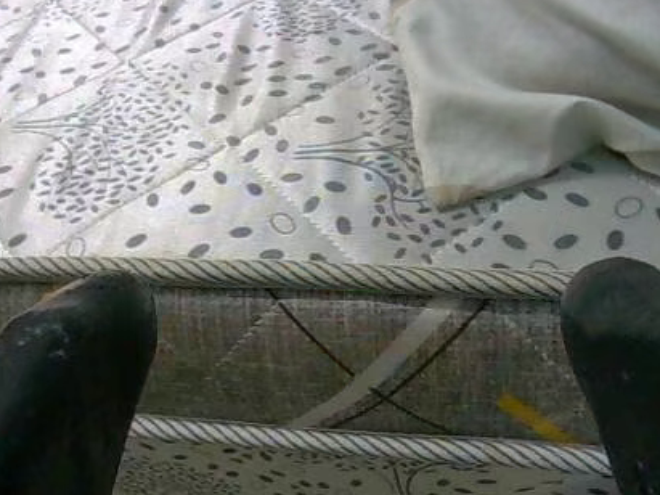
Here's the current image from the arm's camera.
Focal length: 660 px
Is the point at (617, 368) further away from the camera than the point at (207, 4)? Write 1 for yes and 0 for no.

0

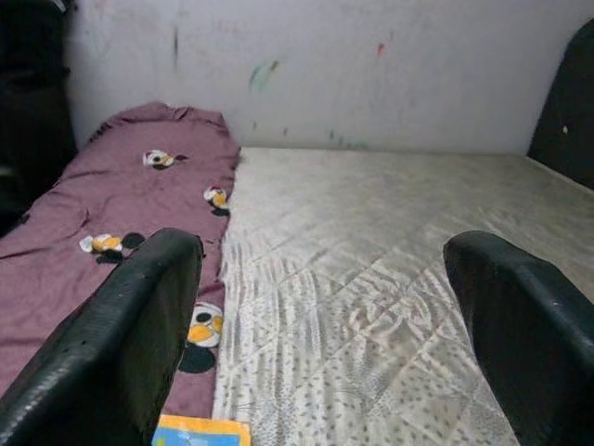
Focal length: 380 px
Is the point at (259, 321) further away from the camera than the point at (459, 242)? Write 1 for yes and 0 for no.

1

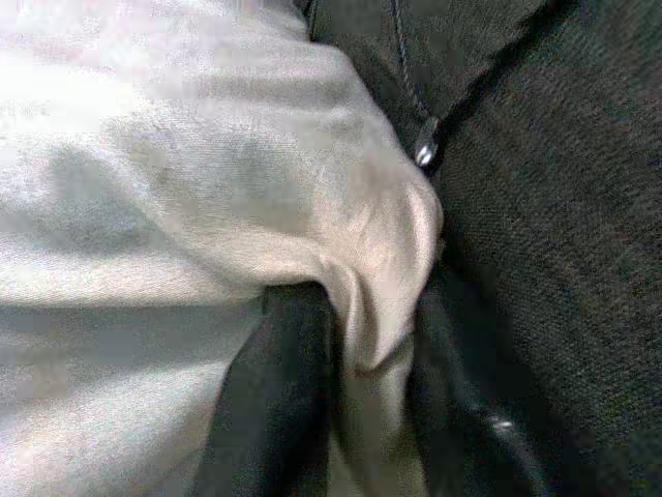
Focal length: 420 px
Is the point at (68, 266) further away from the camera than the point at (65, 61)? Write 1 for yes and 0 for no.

0

